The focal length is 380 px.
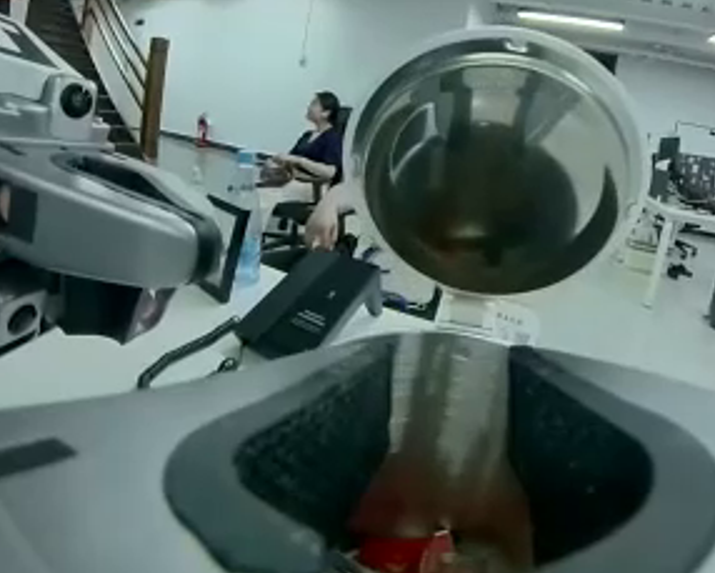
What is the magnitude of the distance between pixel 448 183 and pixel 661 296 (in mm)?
3357

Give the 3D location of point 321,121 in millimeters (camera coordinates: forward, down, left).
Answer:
(2405, -1082, 281)

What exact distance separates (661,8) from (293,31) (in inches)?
173.59

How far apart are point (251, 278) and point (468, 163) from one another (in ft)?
2.020

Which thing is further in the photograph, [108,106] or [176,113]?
[176,113]

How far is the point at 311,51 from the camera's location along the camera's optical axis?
389.4cm

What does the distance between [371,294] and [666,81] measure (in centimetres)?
496.5

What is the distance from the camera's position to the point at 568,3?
114.76 inches

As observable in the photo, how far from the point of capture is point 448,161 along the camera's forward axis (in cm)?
13.2

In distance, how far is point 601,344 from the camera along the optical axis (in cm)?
201.4

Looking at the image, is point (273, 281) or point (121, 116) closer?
point (273, 281)

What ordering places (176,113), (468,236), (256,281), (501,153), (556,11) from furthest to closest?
1. (176,113)
2. (556,11)
3. (256,281)
4. (468,236)
5. (501,153)

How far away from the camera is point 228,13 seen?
4.201m

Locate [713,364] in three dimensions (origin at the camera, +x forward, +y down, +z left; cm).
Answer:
(170.2, 64.0, -203.3)

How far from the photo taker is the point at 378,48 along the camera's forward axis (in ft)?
11.503

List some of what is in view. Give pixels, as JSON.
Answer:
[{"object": "tea bag", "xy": [403, 551]}]

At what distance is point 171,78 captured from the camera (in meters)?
5.091

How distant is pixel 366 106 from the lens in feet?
0.460
